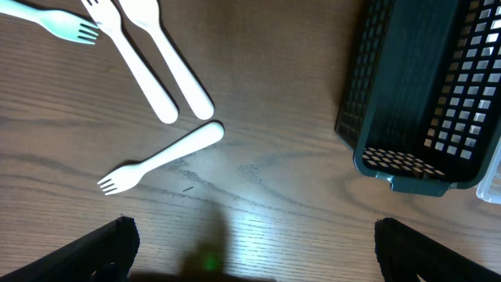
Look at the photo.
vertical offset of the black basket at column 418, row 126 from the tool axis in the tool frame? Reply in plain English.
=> Move the gripper 4.5 cm down.
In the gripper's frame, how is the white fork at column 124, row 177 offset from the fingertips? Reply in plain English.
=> It's 14.7 cm left, 9.3 cm down and 17.2 cm forward in the gripper's frame.
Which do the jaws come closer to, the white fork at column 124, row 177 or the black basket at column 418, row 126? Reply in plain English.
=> Looks like the white fork.
